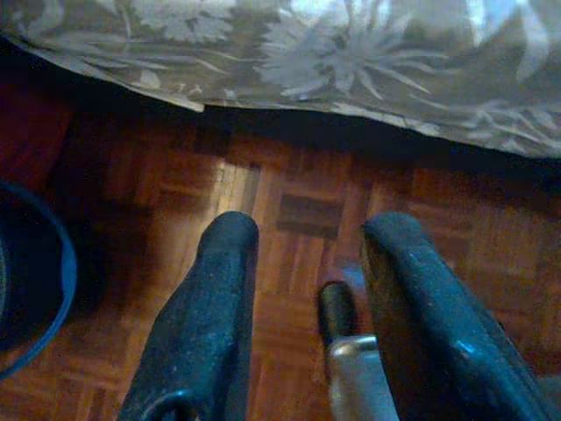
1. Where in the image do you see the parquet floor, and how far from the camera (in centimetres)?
(289, 201), 71 cm
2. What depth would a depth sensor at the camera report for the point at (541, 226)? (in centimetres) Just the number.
67
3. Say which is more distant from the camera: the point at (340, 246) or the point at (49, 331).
point at (340, 246)
